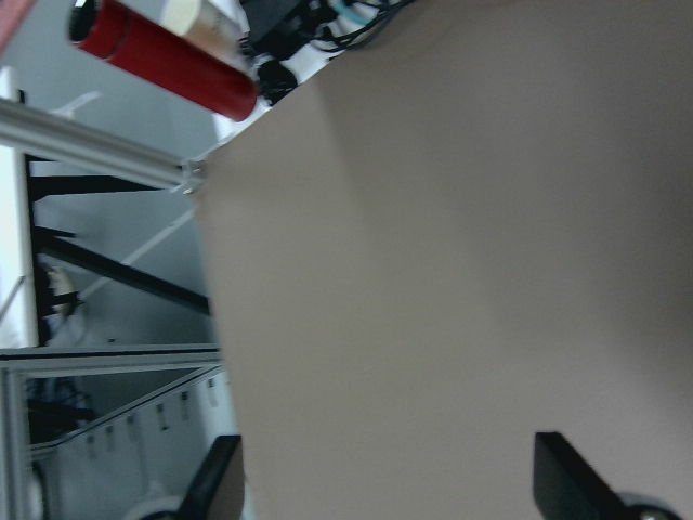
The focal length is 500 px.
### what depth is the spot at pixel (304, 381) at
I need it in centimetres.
56.3

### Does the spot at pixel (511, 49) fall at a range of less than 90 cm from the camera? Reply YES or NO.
YES

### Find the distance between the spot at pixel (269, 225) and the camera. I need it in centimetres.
64.5

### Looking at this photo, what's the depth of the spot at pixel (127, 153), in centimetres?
62.9

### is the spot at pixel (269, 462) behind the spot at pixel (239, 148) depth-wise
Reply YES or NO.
NO

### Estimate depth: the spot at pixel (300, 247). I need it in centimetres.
60.2

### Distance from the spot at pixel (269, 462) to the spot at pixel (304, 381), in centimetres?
10.4

